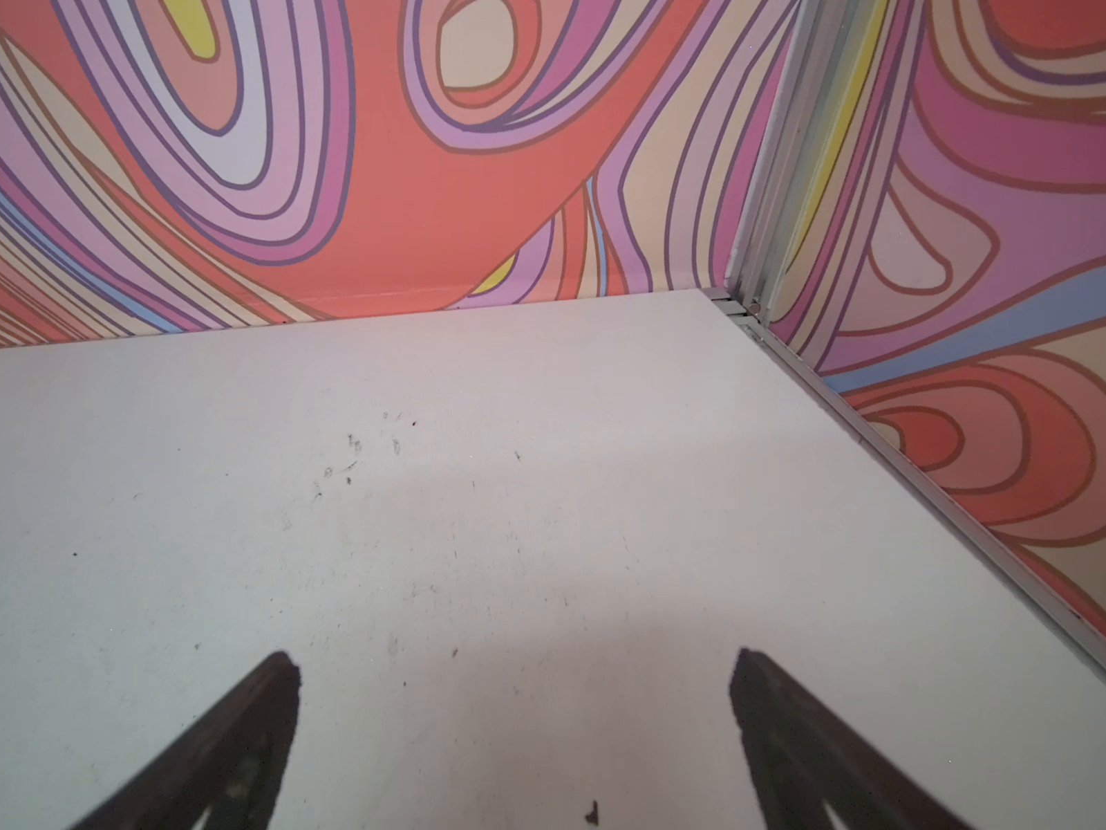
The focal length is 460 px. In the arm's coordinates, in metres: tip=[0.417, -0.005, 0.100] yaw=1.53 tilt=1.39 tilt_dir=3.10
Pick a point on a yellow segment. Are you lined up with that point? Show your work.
Yellow segment: pixel (496, 278)
Going straight down, the gripper lands at: (510, 824)
Gap right in the image ≈ -0.007 m
Gap up in the image ≈ 0.384 m
Image right, in the arm's axes = (cos(yaw), sin(yaw)) = (cos(1.53), sin(1.53)) = (0.041, 0.999)
Image up, in the arm's axes = (-sin(yaw), cos(yaw)) = (-0.999, 0.041)
Move = gap right * image right + gap up * image up = -0.007 * (0.041, 0.999) + 0.384 * (-0.999, 0.041) = (-0.384, 0.009) m
Goal = tip + move = (0.417, -0.005) + (-0.384, 0.009) = (0.033, 0.004) m
Distance to move = sqrt((-0.384)^2 + 0.009^2) = 0.384 m
Lined up (within 0.02 m)? 0.384 >= 0.02, so no
